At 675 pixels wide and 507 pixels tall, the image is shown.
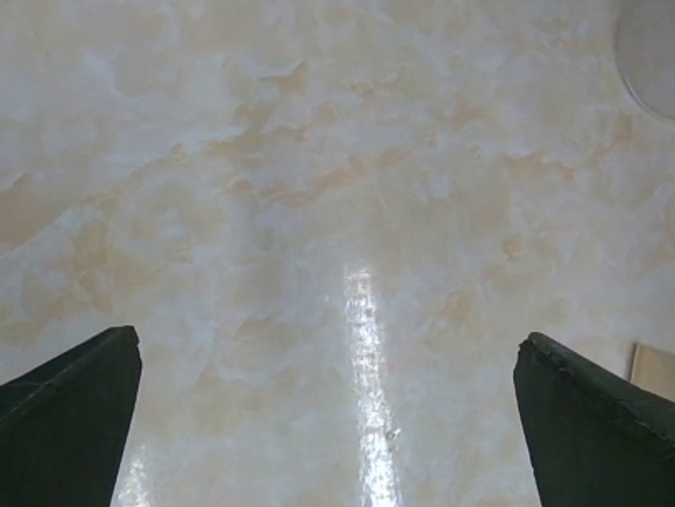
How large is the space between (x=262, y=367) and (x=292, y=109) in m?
0.134

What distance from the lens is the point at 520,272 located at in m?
0.378

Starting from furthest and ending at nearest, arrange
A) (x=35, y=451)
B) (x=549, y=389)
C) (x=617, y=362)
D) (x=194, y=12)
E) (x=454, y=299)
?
(x=617, y=362) → (x=454, y=299) → (x=194, y=12) → (x=549, y=389) → (x=35, y=451)

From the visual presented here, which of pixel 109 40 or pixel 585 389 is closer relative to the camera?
pixel 585 389

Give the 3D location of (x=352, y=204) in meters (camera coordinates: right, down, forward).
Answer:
(0.008, -0.026, 0.347)

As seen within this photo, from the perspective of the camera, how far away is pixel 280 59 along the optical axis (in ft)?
1.111

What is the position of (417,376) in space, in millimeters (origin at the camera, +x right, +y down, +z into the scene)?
(43, 66, 353)

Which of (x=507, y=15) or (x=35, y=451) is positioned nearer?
(x=35, y=451)

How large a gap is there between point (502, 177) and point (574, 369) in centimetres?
27.3

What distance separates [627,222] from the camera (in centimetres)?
40.5

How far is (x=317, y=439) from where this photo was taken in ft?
1.091

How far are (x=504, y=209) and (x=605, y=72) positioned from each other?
115 mm

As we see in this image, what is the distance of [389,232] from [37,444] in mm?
269

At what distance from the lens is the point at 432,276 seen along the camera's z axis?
0.360m

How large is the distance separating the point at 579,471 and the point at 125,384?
0.092m

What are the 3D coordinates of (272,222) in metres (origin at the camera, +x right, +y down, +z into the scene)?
(-0.033, -0.016, 0.332)

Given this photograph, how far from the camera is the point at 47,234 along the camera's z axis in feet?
0.973

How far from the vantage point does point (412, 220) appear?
1.173 ft

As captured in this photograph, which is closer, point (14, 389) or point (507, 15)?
point (14, 389)

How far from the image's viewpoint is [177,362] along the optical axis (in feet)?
1.023

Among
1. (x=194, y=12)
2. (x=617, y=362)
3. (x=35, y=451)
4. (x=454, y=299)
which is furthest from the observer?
(x=617, y=362)

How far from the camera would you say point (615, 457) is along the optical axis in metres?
0.097

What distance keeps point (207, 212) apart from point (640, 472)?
0.260m
